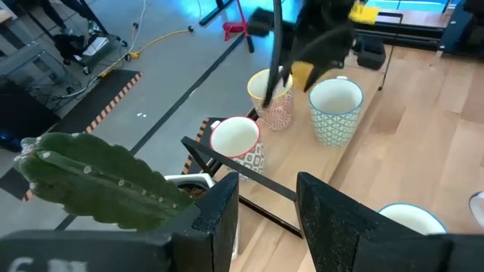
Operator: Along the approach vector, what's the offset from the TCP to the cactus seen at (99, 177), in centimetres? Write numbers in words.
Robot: eight centimetres
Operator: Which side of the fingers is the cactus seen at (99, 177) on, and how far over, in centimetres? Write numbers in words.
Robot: left by thirteen centimetres
